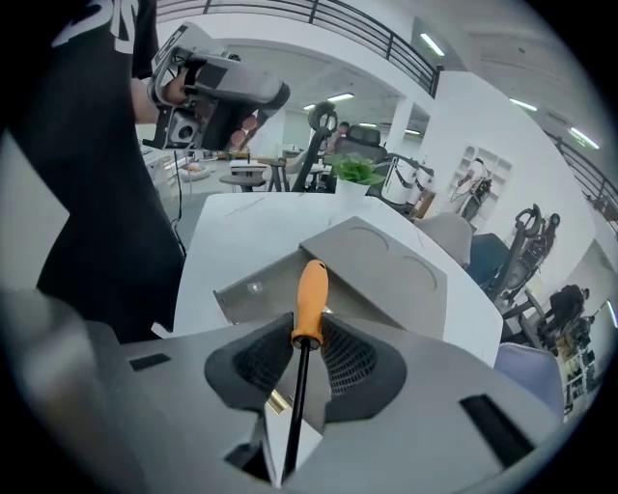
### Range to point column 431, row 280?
About 21.2 cm.

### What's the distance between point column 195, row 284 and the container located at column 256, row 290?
About 9.3 cm.

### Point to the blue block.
Not in the image.

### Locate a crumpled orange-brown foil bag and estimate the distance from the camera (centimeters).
Not visible.

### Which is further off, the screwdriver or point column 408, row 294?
Point column 408, row 294.

